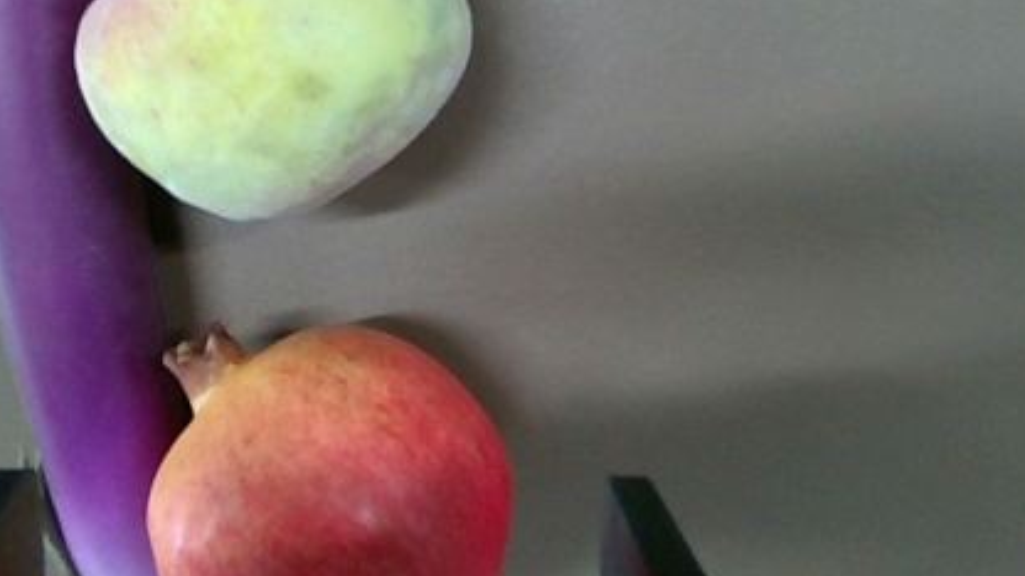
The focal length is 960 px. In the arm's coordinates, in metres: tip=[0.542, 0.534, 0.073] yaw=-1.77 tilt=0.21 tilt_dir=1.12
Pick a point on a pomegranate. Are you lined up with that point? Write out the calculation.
Pomegranate: at (333, 520)
Spot straight below the gripper: (347, 469)
Offset right in the picture ≈ -0.002 m
Offset up in the picture ≈ -0.009 m
Picture right, in the arm's axes = (cos(yaw), sin(yaw)) = (cos(-1.77), sin(-1.77)) = (-0.198, -0.980)
Picture up, in the arm's axes = (-sin(yaw), cos(yaw)) = (0.980, -0.198)
Move = offset right · picture right + offset up · picture up = -0.002 · (-0.198, -0.980) + (-0.009) · (0.980, -0.198) = (-0.008, 0.004) m
New position = tip + move = (0.542, 0.534) + (-0.008, 0.004) = (0.534, 0.538) m
Length of the move = √((-0.008)² + 0.004²) = 0.009 m
Lined up (within 0.02 m)? 0.009 < 0.02, so yes
